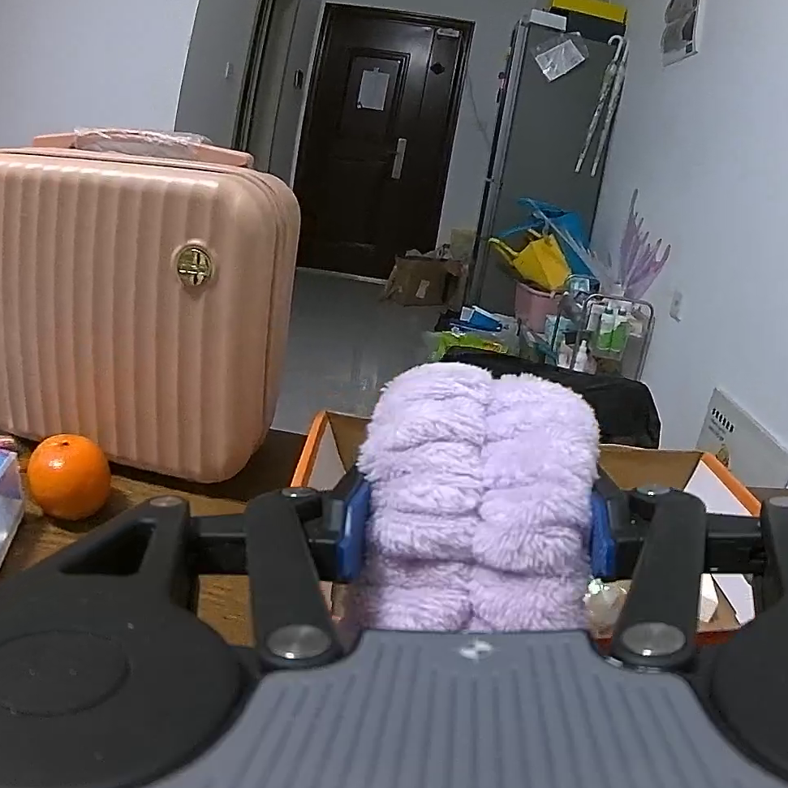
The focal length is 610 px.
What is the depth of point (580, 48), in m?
2.762
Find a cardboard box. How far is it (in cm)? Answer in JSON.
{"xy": [673, 467], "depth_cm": 49.1}
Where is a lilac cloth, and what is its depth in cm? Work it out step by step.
Location: (483, 470)
Opposite edges: (373, 494), (589, 503)
Size in pixels = √((589 − 373)² + (503 − 494)²) = 216 px
Physical size ≈ 4.4 cm
Depth = focal length × physical size / size in pixels = 610 × 4.4 / 216 = 12.4 cm
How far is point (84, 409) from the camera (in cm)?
38.3
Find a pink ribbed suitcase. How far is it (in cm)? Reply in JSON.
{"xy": [118, 294], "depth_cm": 36.5}
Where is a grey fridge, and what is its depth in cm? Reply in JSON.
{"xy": [542, 126], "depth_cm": 285.5}
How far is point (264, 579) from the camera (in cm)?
7.3
